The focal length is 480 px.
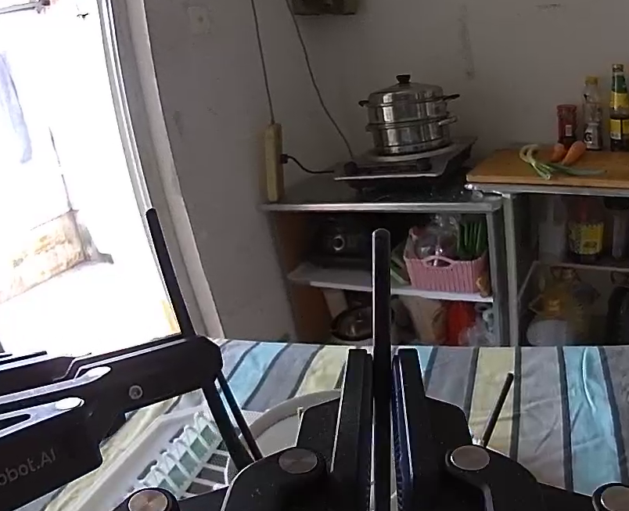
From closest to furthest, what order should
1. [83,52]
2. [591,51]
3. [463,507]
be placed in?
1. [463,507]
2. [591,51]
3. [83,52]

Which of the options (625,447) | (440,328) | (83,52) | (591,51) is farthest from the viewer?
(83,52)

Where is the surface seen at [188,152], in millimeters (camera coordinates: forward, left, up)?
(1269, 347, 278)

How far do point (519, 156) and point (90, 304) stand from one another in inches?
106.46

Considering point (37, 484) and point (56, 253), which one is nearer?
point (37, 484)

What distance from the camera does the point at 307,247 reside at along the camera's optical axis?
163.8 cm

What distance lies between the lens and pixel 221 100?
1327 millimetres

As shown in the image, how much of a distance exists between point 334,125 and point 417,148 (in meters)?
0.517

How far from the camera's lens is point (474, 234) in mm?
1228

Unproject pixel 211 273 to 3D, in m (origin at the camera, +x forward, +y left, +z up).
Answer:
(1.379, 0.299, -0.052)

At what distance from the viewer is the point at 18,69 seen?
2.336m

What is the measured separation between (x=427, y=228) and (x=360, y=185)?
0.225 meters

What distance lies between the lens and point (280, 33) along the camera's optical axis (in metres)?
1.472

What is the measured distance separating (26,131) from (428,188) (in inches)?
92.94

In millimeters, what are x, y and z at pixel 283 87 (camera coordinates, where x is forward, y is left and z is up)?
(1510, 110, 546)

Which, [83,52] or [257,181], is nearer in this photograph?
[257,181]

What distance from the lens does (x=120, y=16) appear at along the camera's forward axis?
43.97 inches

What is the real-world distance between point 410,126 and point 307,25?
2.162 ft

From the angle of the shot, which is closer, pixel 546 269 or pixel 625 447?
pixel 625 447

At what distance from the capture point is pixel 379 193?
131.2cm

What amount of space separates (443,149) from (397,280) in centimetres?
39.6

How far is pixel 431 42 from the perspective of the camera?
1473 mm

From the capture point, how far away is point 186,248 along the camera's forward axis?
4.446ft
